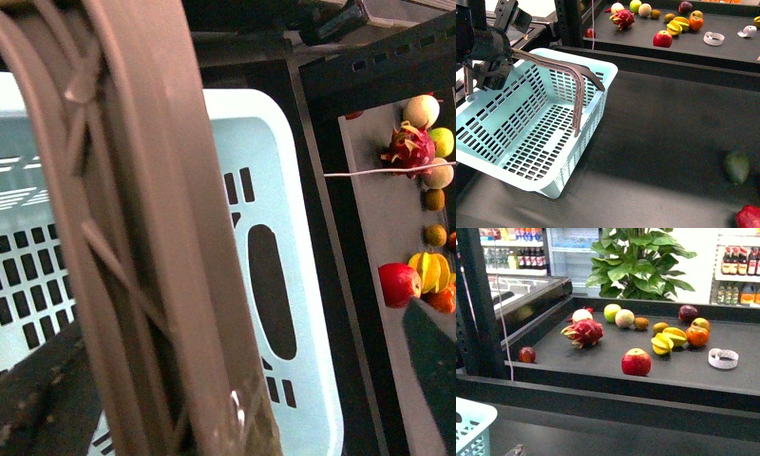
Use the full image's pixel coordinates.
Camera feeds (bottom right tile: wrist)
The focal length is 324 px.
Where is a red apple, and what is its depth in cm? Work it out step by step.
Location: (635, 362)
Edges: (621, 362), (650, 362)
Size in the image = 650 - 621 = 29 px
Physical size ≈ 9.2 cm
Depth = focal length * physical size / size in the image = 324 * 9.2 / 29 = 102.8 cm
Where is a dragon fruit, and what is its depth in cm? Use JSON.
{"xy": [584, 332], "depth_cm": 121.3}
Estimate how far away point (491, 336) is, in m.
0.90
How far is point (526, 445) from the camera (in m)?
0.76
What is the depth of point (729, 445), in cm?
74.5
